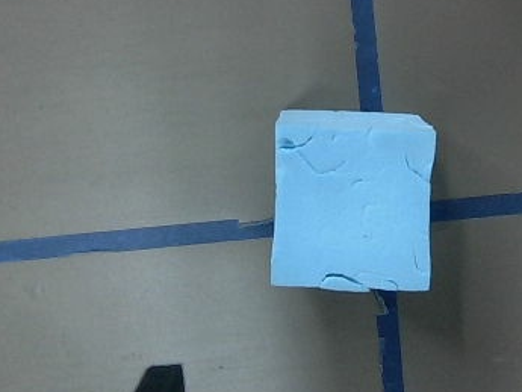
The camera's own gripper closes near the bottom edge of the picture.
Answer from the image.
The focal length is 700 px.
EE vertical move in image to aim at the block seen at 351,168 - up
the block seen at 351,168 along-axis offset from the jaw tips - 4 inches
